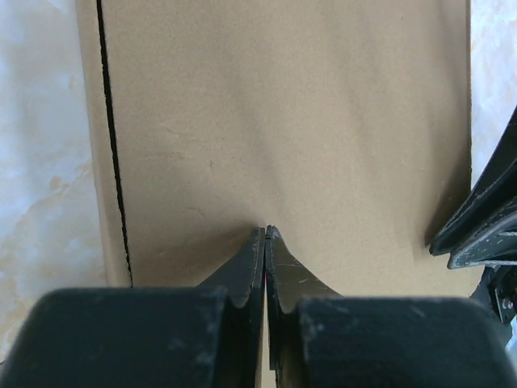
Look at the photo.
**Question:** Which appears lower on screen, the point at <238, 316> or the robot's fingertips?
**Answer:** the point at <238, 316>

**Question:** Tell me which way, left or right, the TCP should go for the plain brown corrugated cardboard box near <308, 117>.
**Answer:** right

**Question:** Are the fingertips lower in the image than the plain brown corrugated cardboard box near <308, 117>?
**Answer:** yes

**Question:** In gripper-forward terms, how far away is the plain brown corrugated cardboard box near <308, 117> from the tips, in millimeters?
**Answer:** 56

